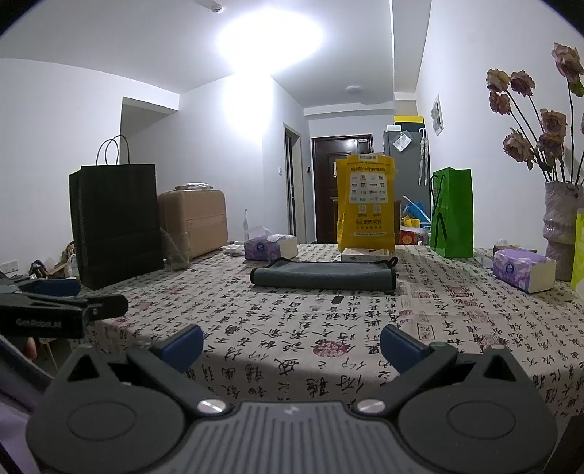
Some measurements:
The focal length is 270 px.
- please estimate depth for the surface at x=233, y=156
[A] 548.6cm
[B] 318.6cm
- [B]
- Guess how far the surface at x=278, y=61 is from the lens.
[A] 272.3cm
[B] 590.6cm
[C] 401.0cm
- [A]
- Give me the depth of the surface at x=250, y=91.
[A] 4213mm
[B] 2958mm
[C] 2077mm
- [B]
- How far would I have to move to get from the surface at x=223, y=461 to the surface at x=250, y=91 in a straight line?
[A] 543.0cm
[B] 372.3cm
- [B]
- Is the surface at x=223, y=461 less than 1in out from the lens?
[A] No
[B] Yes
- [A]
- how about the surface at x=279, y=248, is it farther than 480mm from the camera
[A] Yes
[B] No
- [A]
